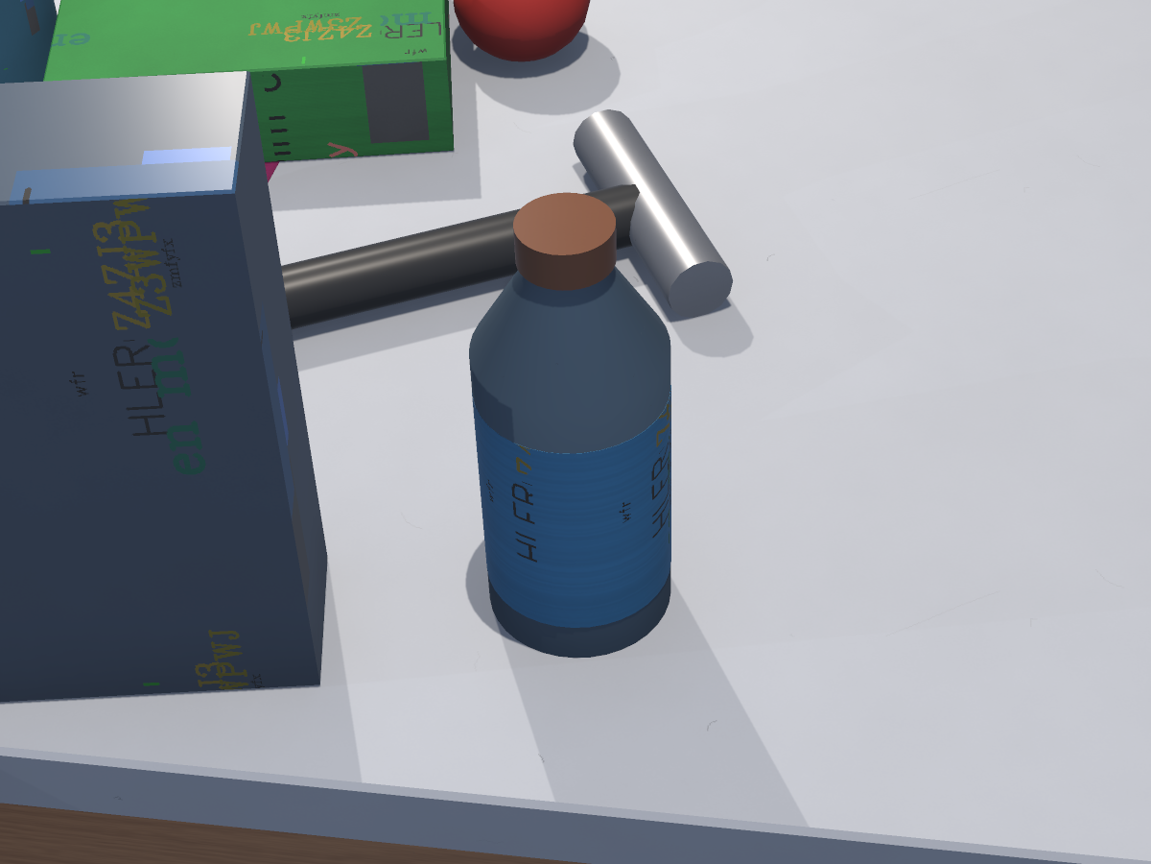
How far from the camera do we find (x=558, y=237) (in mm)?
612

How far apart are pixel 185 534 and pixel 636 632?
154 millimetres

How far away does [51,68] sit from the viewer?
0.884 metres

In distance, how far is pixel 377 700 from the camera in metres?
0.689

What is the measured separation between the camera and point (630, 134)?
874 millimetres

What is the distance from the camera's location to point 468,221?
2.748ft

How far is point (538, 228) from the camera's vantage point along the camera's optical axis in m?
0.615

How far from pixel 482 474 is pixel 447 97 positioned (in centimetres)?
27.3

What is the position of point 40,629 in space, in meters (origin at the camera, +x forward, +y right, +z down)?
(0.670, -0.169, 0.062)

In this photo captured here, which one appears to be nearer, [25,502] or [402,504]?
[25,502]

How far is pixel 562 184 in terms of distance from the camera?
2.929 ft

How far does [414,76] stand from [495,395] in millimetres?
290

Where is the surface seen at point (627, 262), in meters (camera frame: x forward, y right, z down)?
(0.853, 0.021, -0.068)

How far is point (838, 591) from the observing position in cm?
71.8

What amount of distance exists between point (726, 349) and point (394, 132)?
0.623 ft

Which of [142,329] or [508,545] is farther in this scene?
[508,545]

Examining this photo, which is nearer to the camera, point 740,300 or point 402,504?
point 402,504
